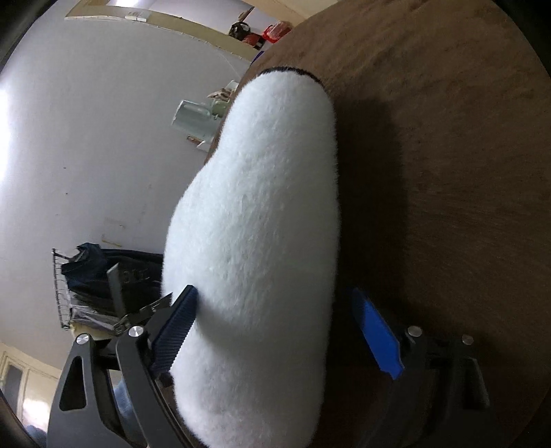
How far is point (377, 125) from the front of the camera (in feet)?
0.418

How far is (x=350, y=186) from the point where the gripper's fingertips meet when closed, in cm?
9.0

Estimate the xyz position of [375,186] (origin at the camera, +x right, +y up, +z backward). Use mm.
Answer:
(68, 31, -125)

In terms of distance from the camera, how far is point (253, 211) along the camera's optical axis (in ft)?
0.339

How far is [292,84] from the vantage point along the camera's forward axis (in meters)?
0.116

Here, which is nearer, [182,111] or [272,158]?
[272,158]

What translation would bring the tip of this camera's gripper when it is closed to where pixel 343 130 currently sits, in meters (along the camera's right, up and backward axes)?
(0.058, 0.122, -0.026)

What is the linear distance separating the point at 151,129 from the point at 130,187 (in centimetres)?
38.4

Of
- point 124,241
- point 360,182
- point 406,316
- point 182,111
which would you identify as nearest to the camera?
point 406,316

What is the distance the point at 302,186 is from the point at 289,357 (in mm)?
86

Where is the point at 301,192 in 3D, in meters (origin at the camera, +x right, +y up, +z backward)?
(0.015, 0.021, -0.106)

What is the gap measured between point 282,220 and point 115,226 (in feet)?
4.744

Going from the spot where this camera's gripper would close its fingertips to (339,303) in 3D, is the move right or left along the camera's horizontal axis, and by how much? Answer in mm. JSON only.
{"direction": "right", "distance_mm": 42}

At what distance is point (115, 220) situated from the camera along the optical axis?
111.3 cm

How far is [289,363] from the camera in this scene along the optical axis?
0.091 metres

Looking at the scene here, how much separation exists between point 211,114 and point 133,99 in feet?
1.993

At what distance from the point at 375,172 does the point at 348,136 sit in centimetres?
4.4

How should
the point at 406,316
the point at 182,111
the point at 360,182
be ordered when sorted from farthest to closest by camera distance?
the point at 182,111
the point at 360,182
the point at 406,316

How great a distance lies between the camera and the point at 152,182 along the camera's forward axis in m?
1.153

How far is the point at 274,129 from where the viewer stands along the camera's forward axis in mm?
111

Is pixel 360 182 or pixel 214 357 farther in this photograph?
pixel 360 182

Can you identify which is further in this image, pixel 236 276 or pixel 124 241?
pixel 124 241

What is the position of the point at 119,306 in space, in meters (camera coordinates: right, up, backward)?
(-0.185, -0.089, -0.201)

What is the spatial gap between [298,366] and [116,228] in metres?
1.466

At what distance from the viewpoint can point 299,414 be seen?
0.083 meters

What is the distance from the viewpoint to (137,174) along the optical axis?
3.595 ft

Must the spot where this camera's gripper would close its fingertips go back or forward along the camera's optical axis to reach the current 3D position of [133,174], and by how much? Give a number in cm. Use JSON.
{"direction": "forward", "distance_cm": 95.2}
